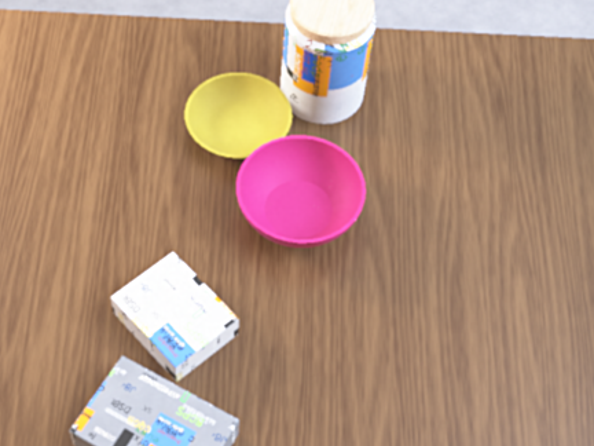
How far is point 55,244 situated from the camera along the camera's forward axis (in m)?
1.040

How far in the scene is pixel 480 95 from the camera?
3.818ft

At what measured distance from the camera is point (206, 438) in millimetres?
913

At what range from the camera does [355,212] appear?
3.420 feet

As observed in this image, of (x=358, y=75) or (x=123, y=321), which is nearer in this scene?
(x=123, y=321)

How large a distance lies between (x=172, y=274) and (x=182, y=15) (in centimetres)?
150.0

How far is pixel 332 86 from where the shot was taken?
1.076 m

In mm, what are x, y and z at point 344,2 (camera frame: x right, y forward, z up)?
(44, 1043, 205)

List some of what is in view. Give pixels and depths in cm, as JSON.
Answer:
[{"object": "box", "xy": [156, 432], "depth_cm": 91.2}, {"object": "jar", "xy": [327, 47], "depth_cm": 103.4}, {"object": "bowl", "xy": [300, 190], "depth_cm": 108.3}]

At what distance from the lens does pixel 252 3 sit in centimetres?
243.4

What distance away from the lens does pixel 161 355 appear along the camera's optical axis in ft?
3.150

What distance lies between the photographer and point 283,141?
3.513ft

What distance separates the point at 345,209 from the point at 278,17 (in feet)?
4.673

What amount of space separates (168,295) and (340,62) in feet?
0.893

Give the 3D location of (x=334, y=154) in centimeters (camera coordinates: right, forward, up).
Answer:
(3.6, 107.3, 6.5)

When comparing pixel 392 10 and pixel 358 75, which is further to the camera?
pixel 392 10

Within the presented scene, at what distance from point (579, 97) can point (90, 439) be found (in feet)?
2.018
